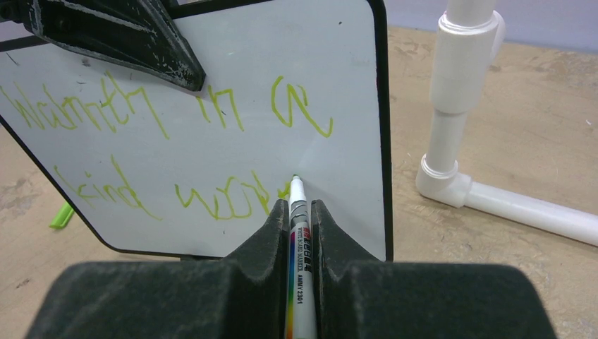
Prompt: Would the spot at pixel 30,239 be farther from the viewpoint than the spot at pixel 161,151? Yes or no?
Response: yes

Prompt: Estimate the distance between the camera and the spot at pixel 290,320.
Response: 8.6 cm, roughly.

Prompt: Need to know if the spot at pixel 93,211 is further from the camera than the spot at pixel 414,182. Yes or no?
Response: no

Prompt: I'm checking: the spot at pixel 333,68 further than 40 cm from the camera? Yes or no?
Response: no

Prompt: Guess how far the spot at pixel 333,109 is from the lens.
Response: Maybe 17.5 cm.

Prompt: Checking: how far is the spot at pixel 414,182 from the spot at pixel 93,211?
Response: Somewhere around 31.9 cm.

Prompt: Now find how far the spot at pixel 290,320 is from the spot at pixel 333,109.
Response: Roughly 12.0 cm in a straight line.

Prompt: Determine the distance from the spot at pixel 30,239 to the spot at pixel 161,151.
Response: They're about 28.8 cm apart.

